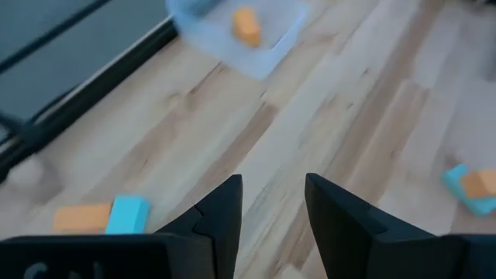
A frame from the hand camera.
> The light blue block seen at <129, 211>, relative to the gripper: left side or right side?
Left.
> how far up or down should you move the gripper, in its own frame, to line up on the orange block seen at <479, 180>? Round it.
9 centimeters down.
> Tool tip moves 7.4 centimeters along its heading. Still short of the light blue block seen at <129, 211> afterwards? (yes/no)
Yes.
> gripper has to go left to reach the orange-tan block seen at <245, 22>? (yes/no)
Yes.
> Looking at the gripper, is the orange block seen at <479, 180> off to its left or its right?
Right.
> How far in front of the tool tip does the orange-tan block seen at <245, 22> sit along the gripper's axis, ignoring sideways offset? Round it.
36 centimeters.
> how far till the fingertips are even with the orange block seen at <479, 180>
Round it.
17 centimeters.
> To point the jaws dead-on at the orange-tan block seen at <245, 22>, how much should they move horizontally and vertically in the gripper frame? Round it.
2 centimeters to the left and 10 centimeters up.
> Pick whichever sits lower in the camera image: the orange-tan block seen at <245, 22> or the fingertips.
The fingertips.
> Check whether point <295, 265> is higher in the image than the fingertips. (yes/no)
No.
